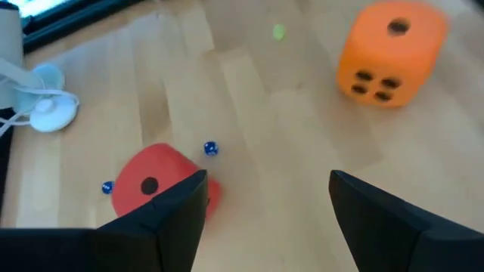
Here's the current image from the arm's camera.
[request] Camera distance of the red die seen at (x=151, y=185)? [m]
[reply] approximately 0.231 m
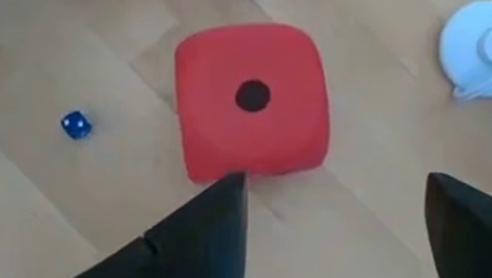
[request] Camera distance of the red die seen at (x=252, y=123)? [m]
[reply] approximately 0.256 m
